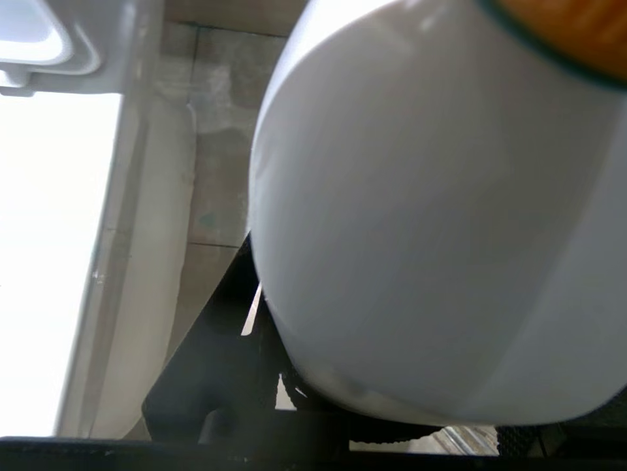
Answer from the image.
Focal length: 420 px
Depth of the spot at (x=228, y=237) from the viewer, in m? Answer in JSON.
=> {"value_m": 0.679}
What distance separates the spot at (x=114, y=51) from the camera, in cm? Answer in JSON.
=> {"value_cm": 26.3}
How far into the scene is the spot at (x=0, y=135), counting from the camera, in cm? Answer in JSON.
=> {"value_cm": 25.2}
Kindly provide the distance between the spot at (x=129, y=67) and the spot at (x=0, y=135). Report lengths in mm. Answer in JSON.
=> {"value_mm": 82}
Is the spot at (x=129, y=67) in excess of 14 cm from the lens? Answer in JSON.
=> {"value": true}
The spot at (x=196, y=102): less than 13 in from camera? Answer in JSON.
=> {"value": false}
